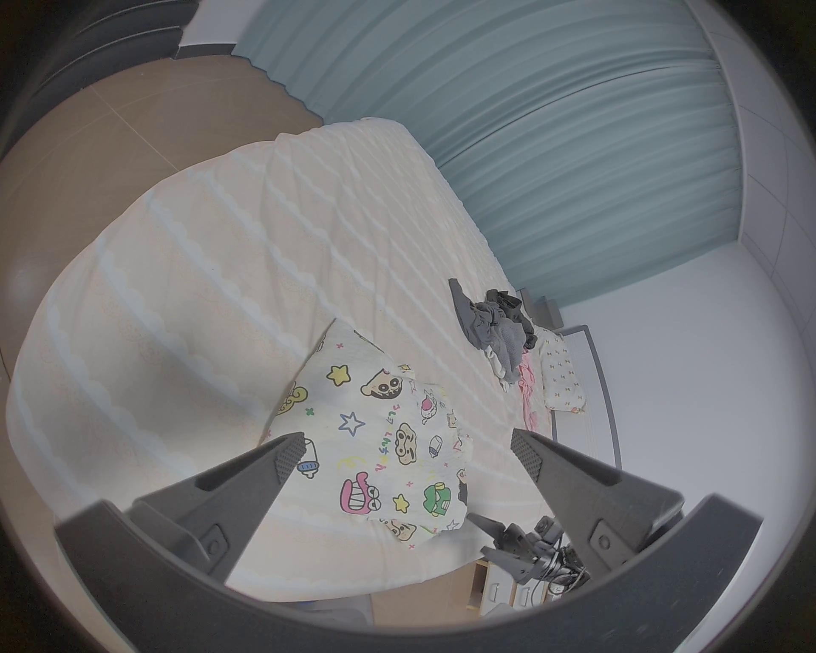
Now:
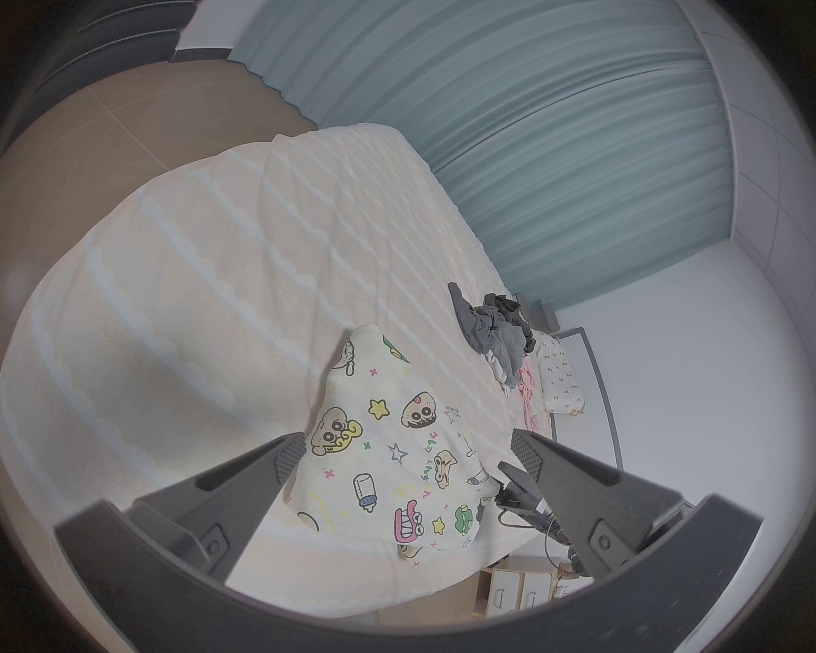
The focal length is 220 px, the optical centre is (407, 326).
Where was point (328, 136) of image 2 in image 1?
[330, 134]
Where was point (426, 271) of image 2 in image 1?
[426, 268]
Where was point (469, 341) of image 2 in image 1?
[468, 337]
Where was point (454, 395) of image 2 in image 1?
[450, 389]
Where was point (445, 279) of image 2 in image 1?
[446, 275]
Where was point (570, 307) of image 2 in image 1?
[575, 304]
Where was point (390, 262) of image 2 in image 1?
[389, 259]
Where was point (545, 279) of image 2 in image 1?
[550, 276]
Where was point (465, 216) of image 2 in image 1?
[470, 211]
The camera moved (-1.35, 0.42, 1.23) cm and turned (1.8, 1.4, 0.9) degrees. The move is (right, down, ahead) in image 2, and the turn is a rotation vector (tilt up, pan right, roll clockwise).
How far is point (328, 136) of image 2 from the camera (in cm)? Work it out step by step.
In image 1: (330, 134)
Lens distortion: too large to triangulate
Estimated depth ≈ 40.1 cm
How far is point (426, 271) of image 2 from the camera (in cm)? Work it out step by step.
In image 1: (426, 268)
Lens distortion: small
Without the rotation = (426, 268) rotated by (-1.8, -1.4, -0.9) degrees = (420, 275)
Disparity in x = 420 - 426 = -6 px, too small to triangulate
Estimated depth ≈ 51.6 cm
